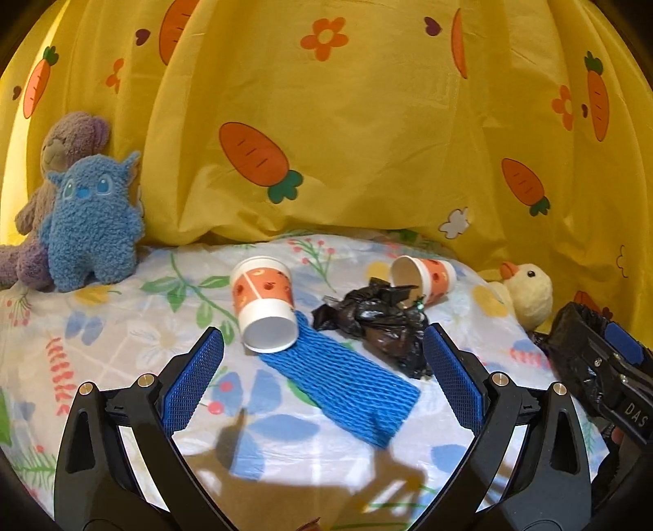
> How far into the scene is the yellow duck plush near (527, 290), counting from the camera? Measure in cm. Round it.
The depth is 36 cm.
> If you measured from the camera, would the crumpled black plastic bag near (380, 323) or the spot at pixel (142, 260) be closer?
Pretty sure it's the crumpled black plastic bag near (380, 323).
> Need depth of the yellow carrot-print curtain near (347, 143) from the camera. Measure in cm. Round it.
Somewhere near 33 cm.
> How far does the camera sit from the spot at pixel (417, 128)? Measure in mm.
Around 290 mm.
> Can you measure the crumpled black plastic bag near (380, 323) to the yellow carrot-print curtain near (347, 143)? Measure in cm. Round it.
Around 25 cm.
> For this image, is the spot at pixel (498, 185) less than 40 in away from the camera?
yes
